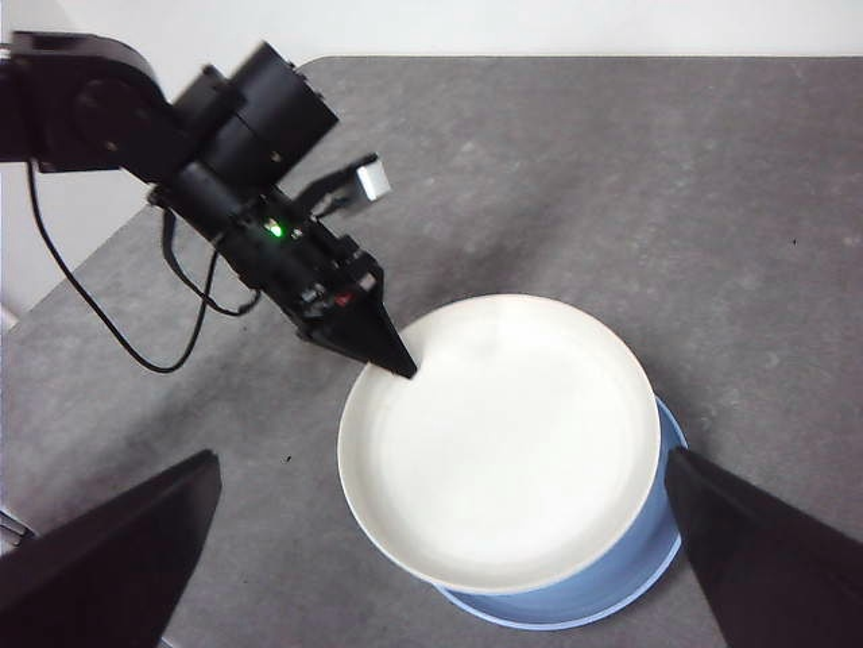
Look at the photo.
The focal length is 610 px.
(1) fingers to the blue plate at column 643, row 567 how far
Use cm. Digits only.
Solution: 30.4
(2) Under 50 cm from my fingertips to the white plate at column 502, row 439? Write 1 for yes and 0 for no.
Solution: 1
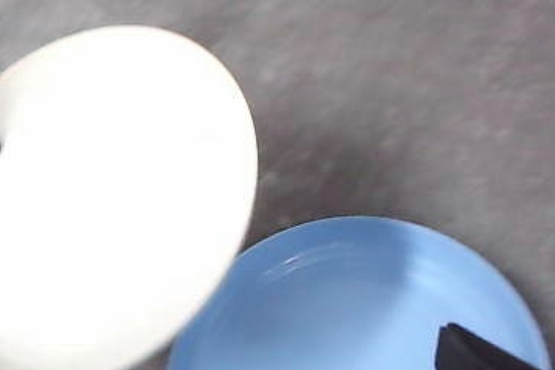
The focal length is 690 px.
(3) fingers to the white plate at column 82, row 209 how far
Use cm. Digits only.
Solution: 24.9
